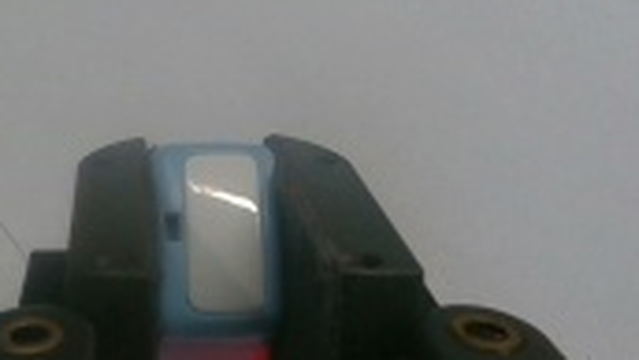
### Of the two, point 91,209 and point 566,269, which one is farther back? Format: JSON
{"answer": "point 566,269"}

### nearer the camera? point 614,16 or point 328,176
Format: JSON
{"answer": "point 328,176"}

### the depth at point 343,109, in mm? Format: JSON
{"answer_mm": 226}

### How far off is point 217,198 from whoever took this picture, in mm? Format: JSON
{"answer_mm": 93}

### How far away from the viewer does point 503,302 sit, in mm? Format: JSON
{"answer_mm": 199}

